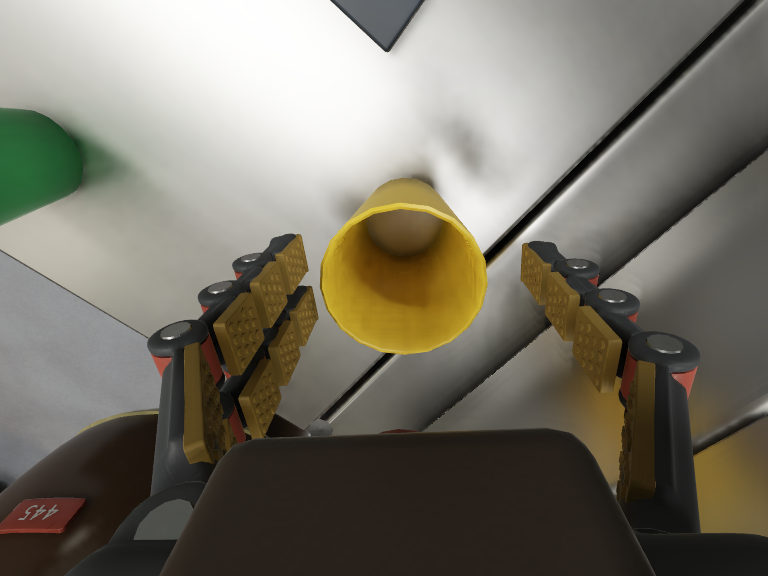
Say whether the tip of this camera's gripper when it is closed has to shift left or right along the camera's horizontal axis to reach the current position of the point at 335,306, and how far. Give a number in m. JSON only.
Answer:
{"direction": "left", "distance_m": 0.036}

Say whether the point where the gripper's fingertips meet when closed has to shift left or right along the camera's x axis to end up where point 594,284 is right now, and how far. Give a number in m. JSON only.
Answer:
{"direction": "right", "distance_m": 0.063}

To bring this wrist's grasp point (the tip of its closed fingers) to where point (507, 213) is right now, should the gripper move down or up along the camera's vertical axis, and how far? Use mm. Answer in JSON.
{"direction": "up", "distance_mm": 46}

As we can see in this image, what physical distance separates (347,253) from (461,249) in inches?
2.41

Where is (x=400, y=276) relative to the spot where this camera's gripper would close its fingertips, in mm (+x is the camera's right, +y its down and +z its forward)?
(-2, -5, 78)

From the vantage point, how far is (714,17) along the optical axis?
0.666 ft

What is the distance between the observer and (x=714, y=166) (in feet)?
0.771

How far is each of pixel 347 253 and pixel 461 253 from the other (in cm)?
6.1

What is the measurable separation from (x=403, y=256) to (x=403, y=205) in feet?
0.379

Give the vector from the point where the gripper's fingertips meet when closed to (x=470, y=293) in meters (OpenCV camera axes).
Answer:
(0.028, 0.005, 0.016)

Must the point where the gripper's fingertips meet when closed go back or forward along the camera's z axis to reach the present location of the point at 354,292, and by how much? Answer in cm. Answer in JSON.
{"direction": "forward", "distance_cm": 3.8}

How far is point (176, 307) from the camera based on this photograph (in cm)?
30.2

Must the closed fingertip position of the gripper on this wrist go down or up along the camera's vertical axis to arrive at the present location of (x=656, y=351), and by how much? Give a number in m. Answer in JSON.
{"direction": "down", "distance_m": 0.018}

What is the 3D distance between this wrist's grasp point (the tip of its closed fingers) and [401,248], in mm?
102

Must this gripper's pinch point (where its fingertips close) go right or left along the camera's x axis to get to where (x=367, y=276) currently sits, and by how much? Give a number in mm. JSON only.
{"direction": "left", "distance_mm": 23}

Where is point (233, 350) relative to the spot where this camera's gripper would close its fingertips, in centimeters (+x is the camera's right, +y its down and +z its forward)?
(-5.5, 2.0, -5.8)

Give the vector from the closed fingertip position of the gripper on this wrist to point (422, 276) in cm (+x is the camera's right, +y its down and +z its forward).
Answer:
(1.1, -0.5, 7.2)

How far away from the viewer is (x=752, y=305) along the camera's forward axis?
167mm

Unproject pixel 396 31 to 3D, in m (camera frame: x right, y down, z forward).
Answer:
(0.007, -0.134, 0.203)

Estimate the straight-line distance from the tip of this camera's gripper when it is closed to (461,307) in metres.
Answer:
0.034
